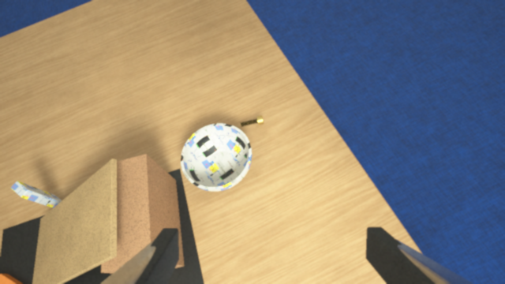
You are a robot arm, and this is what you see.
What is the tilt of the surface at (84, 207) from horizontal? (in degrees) 33°
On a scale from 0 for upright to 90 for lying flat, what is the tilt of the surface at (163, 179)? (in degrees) 0°
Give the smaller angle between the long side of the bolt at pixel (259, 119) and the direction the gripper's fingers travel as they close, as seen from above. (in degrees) 10°
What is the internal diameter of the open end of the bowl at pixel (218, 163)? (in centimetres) 10.6 cm
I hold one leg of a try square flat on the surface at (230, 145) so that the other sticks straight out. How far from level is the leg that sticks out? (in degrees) 54°
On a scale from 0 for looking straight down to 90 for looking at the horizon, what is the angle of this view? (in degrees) 28°
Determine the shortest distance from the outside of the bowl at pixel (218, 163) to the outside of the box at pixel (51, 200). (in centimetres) 22.3 cm
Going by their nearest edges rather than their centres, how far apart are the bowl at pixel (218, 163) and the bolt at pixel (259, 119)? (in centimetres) 2.7 cm
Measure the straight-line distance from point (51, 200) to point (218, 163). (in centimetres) 27.9 cm
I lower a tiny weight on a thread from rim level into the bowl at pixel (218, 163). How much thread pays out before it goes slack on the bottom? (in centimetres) 4.0 cm
